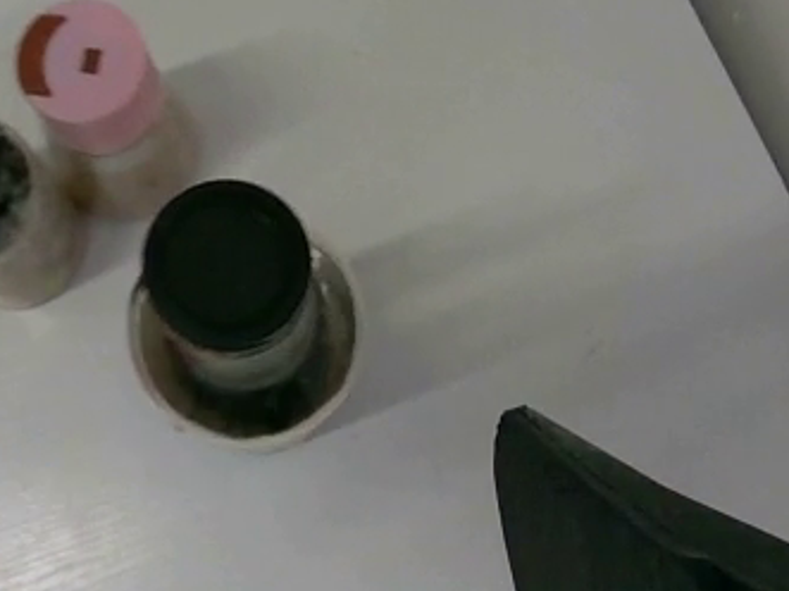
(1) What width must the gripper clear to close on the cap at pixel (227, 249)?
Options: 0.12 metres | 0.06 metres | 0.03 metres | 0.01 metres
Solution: 0.03 metres
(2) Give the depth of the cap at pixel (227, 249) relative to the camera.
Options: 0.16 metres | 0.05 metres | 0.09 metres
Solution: 0.16 metres
